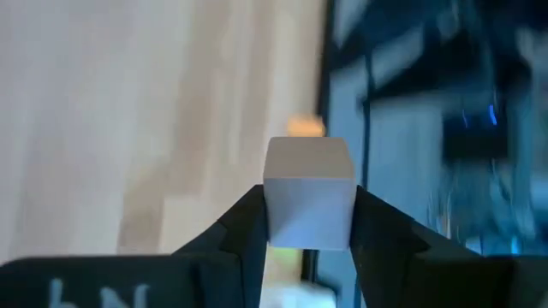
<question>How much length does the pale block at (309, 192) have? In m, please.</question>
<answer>Around 0.044 m</answer>
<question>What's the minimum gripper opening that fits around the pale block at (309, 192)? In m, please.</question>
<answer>Around 0.030 m</answer>
